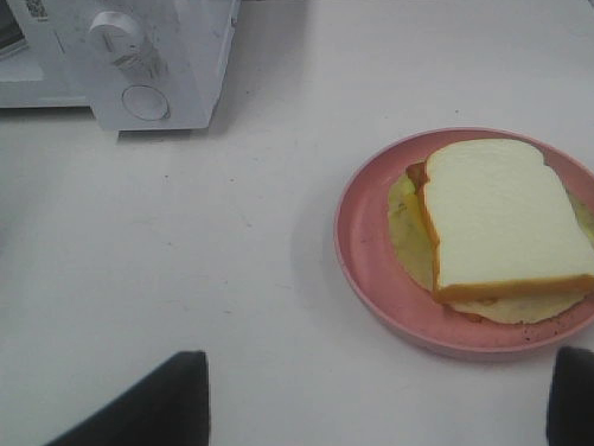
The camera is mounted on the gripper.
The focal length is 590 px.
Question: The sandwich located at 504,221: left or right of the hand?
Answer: Right

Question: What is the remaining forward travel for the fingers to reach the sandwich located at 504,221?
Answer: Roughly 27.5 cm

